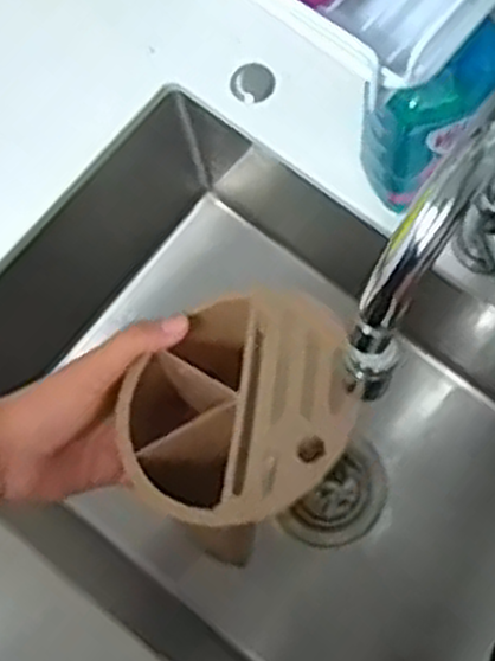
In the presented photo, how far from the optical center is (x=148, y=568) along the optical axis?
1.298 metres

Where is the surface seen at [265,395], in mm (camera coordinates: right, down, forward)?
(11, 34, 526)

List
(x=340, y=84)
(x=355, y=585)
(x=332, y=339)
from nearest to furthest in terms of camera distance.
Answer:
(x=332, y=339), (x=340, y=84), (x=355, y=585)

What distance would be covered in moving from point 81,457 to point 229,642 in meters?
0.762

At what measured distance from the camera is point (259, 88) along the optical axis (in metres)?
0.789

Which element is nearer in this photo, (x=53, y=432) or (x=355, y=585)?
(x=53, y=432)

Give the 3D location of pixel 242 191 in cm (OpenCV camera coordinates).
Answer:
(-0.5, -14.9, 100.3)

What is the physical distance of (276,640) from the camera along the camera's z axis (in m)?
1.282

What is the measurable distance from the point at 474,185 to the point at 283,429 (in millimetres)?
176

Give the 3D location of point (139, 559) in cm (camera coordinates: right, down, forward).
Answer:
(-13.7, 29.4, 129.7)

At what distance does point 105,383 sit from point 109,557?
31.34 inches

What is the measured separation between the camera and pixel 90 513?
128.5 centimetres

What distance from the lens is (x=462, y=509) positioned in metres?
1.198

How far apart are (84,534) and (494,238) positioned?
2.651 ft

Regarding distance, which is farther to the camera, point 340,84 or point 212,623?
point 212,623

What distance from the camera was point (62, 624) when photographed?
0.797 meters

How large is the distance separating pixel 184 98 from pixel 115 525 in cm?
64.9

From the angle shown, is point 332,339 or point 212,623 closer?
point 332,339

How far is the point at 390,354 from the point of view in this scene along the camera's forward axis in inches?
18.40

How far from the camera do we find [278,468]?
1.655 feet

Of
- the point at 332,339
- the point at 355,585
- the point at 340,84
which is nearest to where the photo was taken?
the point at 332,339

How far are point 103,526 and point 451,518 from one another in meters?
0.451

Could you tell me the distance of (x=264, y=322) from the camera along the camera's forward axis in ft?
1.777
